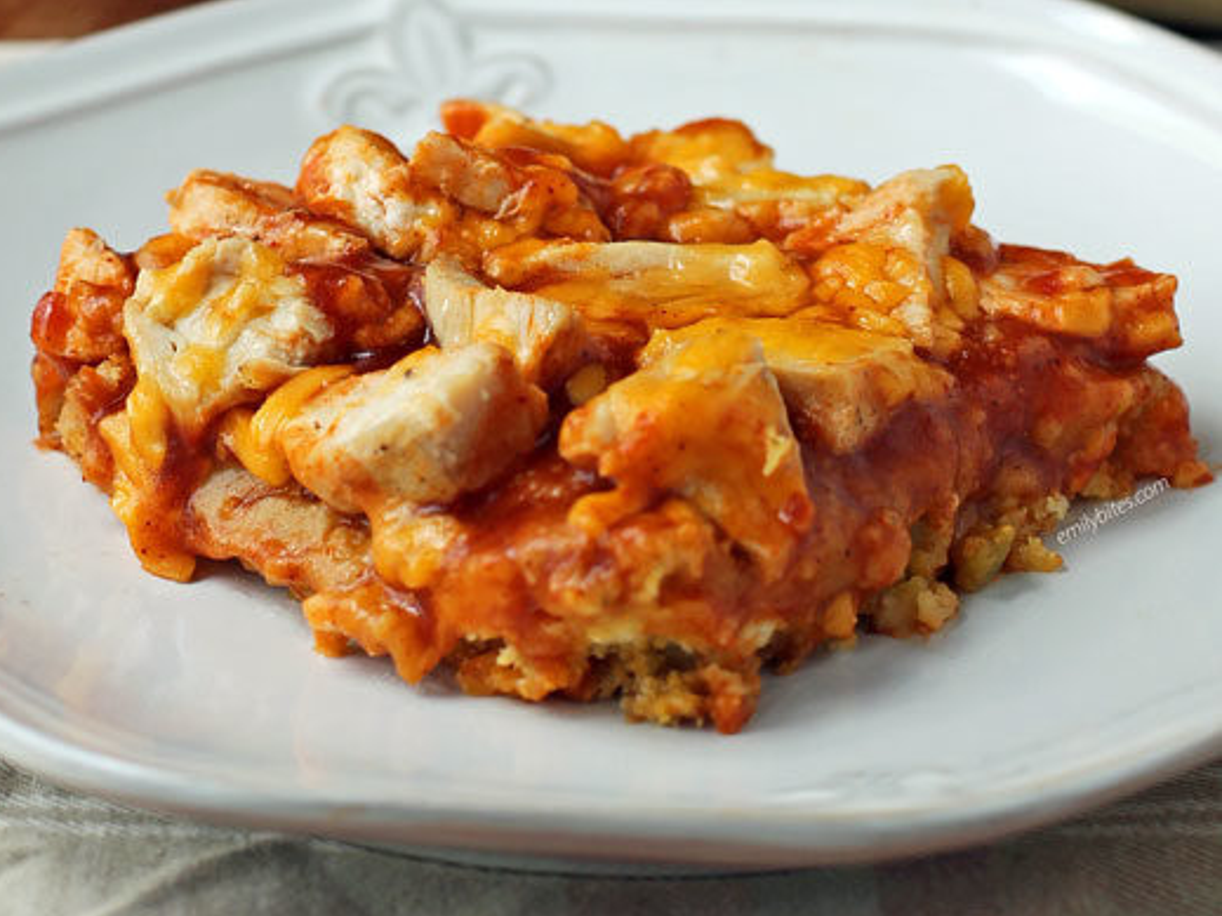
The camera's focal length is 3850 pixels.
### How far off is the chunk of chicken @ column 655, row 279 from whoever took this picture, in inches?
Depth: 16.8in.

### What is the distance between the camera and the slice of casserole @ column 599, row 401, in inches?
Around 15.6in.

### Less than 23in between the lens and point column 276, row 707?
Yep.

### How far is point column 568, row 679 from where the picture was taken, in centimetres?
Roughly 39.5cm from the viewpoint.

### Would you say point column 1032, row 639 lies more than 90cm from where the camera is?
Nope.

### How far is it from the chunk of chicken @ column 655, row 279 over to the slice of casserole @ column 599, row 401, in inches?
The distance is about 1.3in.

